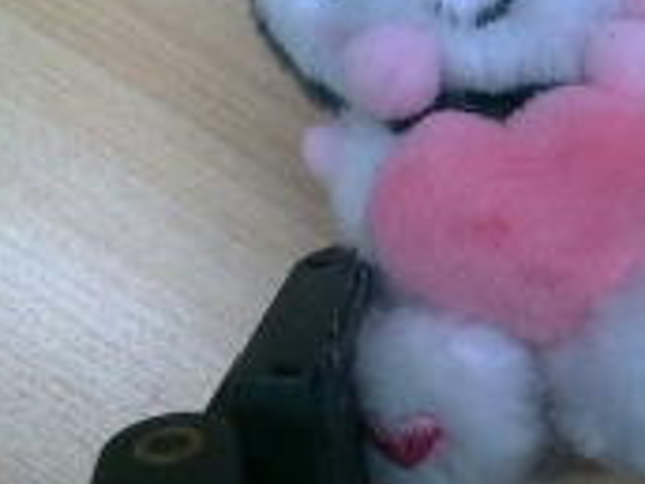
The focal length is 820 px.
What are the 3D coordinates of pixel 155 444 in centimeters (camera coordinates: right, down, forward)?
(-1.4, 1.7, 7.3)

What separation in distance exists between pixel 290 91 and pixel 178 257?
0.106ft

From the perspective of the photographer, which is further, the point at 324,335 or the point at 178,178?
the point at 178,178

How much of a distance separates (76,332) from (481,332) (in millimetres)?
85

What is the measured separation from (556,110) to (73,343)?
0.316 ft

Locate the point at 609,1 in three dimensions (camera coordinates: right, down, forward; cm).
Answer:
(2.6, -2.2, 7.1)

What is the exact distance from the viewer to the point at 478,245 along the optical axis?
0.070 meters

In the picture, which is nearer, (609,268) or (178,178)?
(609,268)

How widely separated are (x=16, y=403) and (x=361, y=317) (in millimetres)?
78

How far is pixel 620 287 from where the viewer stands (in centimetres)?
6.9

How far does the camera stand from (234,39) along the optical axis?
13.9 cm

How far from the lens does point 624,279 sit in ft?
0.225

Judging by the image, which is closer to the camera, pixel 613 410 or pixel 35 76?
pixel 613 410

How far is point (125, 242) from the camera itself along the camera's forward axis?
0.458 ft

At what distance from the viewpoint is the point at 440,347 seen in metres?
0.075

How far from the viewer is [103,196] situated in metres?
0.141

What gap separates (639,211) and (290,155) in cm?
7.6

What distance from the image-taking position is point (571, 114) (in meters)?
0.069

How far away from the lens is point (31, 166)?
0.144 metres

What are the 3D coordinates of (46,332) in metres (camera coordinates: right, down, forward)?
(-0.043, 0.015, 0.141)
